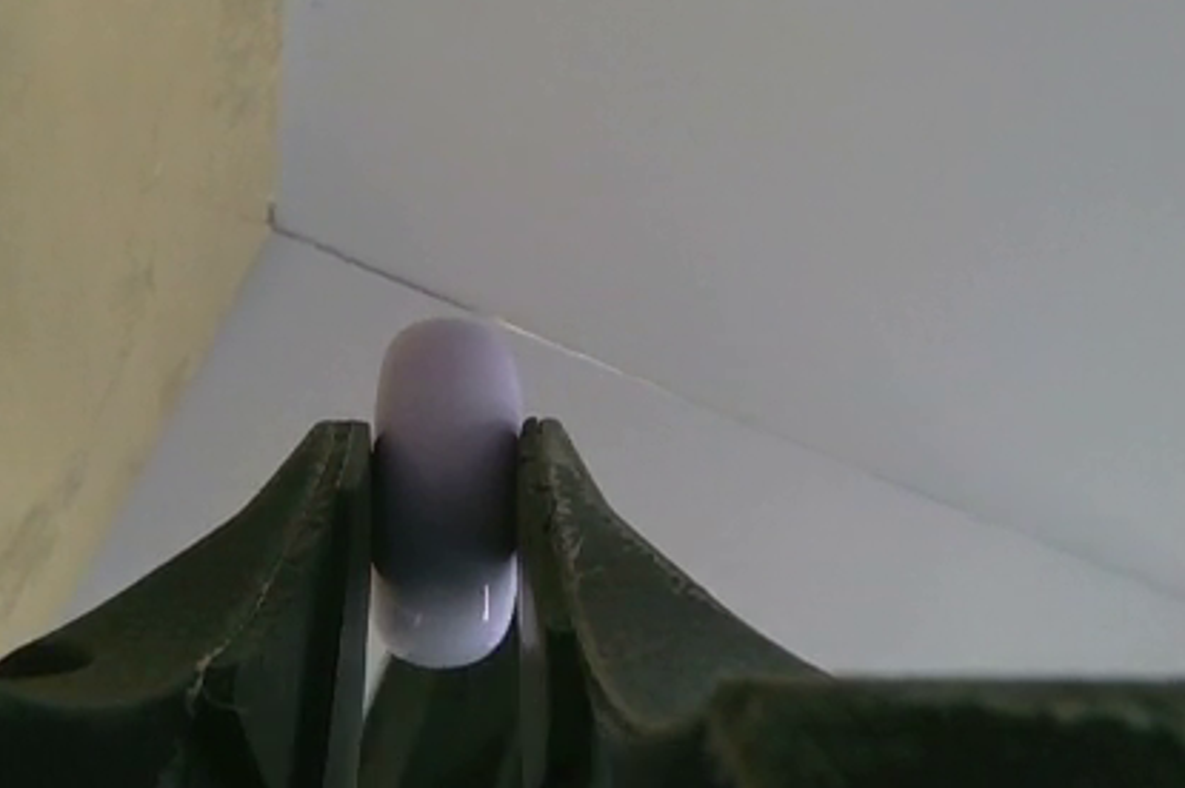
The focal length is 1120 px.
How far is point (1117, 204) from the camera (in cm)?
58.7
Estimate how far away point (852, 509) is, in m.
0.88
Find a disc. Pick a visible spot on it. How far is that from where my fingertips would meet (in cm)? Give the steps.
Where the fingertips would meet: at (441, 439), depth ≈ 14.8 cm
Disc: at (446, 415), depth ≈ 14.3 cm
Forward = object depth - fingertip depth = 14.3 - 14.8 = -0.5 cm
Right of the fingertips ≈ 0.1 cm
Down from the fingertips ≈ -0.4 cm
Distance = √(forward² + right² + down²) = √((-0.5)² + 0.1² + (-0.4)²) = 0.6 cm
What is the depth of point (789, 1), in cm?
55.1
